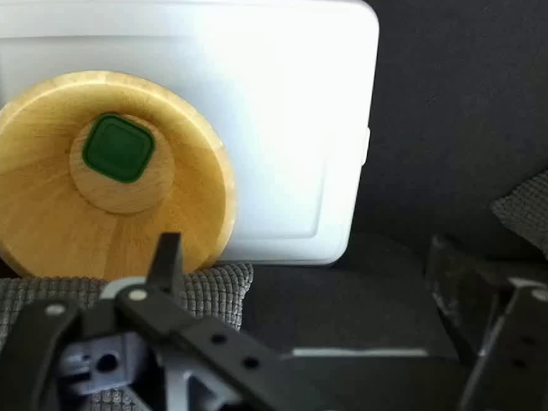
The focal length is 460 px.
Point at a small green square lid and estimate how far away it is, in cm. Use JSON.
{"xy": [118, 147], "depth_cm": 66.6}
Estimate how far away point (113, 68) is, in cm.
63.7
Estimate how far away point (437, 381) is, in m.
0.089
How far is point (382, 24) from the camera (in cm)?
75.5
